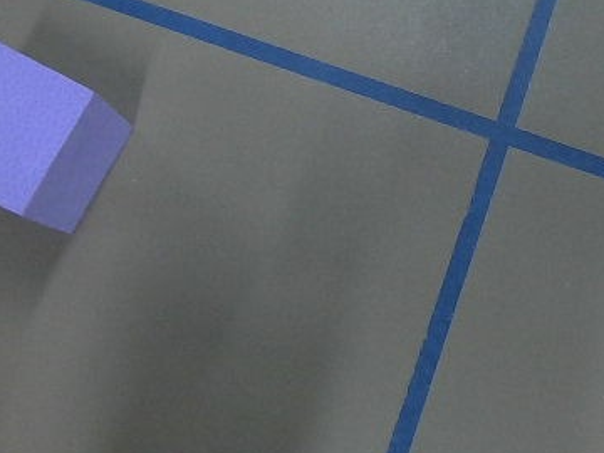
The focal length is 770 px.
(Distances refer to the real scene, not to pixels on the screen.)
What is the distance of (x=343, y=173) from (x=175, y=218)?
0.086 m

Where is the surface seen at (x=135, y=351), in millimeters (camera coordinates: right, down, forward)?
(-79, 59, 382)

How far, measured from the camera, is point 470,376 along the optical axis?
37.2cm

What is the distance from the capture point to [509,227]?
37.9 cm

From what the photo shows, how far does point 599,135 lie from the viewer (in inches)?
15.05

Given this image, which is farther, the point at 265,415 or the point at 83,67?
the point at 83,67

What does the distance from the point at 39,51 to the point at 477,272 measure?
24.9 centimetres

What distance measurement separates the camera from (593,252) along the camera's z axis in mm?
375

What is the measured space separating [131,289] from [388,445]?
0.144 m

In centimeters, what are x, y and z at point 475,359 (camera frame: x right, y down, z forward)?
(8.4, 6.4, 37.2)

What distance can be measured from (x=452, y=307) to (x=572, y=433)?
82 millimetres

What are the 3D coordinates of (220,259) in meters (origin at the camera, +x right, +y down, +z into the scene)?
(-0.039, 0.016, 0.386)

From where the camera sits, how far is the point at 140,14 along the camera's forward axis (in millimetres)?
404

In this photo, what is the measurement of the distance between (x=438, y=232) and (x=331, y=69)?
10.0 centimetres

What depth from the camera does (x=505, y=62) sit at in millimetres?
390

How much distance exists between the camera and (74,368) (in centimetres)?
38.3

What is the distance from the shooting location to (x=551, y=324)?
1.221ft

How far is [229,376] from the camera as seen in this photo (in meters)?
0.378

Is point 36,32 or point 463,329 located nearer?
point 463,329

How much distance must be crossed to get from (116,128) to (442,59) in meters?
0.166
